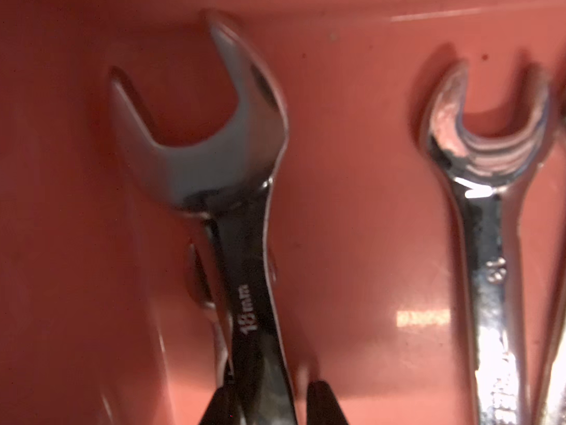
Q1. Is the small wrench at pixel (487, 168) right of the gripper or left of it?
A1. I'd say right.

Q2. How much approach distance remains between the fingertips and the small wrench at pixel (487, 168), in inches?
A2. Something like 0.2in.

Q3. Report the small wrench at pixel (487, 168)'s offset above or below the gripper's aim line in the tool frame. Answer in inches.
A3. Move 2.2in up.

